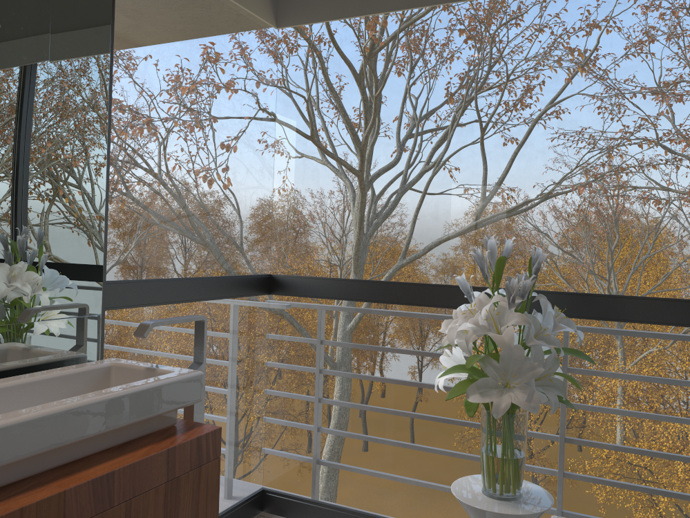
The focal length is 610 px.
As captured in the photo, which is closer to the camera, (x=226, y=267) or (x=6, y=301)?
(x=6, y=301)

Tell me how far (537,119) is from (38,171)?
13.4 meters

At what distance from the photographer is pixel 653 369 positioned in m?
31.4

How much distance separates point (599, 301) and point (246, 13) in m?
6.94

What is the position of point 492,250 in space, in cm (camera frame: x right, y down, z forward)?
(45, -3, 185)

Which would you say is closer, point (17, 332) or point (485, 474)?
point (17, 332)

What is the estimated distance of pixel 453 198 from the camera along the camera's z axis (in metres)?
4.61

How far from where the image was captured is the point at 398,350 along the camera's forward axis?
6.73 m

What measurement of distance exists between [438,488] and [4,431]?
5.56 m

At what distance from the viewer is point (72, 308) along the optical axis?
179 centimetres

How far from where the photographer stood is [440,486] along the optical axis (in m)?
6.08

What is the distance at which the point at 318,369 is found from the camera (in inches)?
285

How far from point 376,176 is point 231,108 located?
11.4m

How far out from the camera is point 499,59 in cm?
1433

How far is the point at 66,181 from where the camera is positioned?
1.76 meters

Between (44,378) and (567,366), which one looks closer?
(44,378)

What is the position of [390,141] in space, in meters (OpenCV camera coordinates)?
(0.37, -0.96, 5.00)

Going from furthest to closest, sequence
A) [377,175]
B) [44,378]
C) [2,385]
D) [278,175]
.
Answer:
[377,175] > [278,175] > [44,378] > [2,385]

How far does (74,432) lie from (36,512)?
0.60 ft

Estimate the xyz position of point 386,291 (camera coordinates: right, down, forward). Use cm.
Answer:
(17, 13, 254)

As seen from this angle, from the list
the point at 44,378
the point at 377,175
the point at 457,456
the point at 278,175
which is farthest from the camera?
the point at 377,175

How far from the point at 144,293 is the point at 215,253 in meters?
12.5

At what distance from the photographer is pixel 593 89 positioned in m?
4.16
